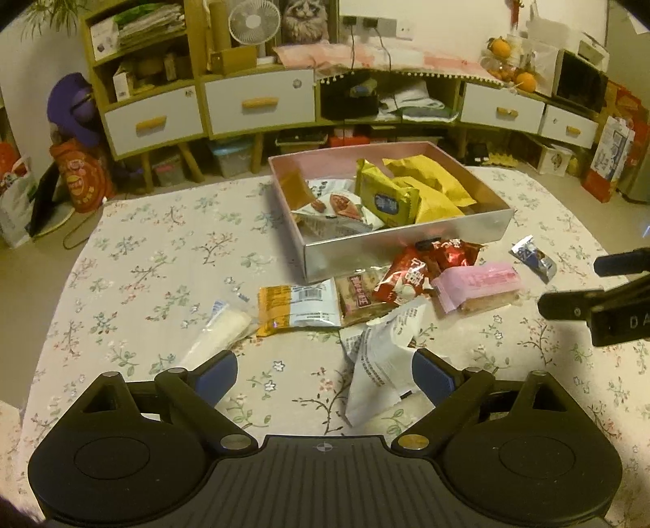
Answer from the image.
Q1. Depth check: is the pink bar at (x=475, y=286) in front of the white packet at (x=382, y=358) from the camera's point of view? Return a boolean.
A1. False

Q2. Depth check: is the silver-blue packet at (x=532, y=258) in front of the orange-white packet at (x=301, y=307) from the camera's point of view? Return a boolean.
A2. False

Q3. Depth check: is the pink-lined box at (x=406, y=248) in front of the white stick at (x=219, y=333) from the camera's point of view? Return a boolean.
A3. False

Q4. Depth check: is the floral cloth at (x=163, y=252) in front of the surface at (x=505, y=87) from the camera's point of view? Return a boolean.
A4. True

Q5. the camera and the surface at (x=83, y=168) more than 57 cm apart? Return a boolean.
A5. True

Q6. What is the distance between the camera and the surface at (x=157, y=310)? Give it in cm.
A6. I'd say 26.8 cm.

